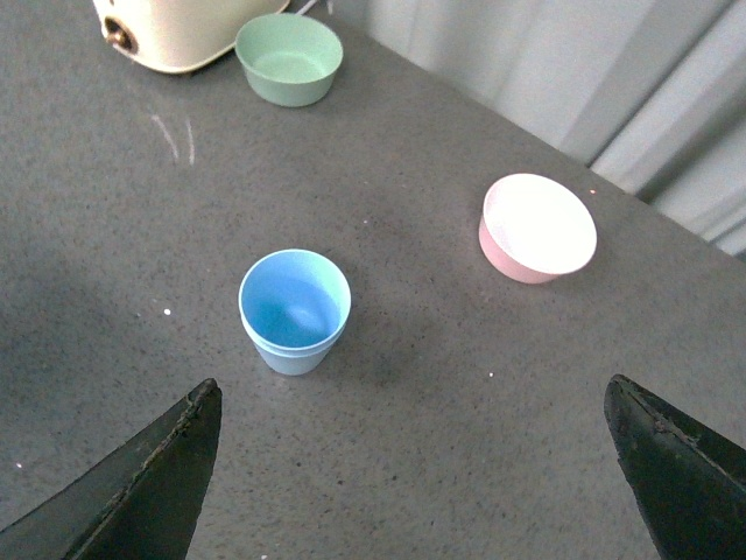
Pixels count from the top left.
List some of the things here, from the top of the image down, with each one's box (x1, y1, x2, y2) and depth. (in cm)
- green plastic cup: [235, 13, 343, 107]; 56.7 cm
- pink plastic cup: [479, 174, 597, 284]; 51.3 cm
- blue plastic cup: [238, 249, 351, 376]; 38.6 cm

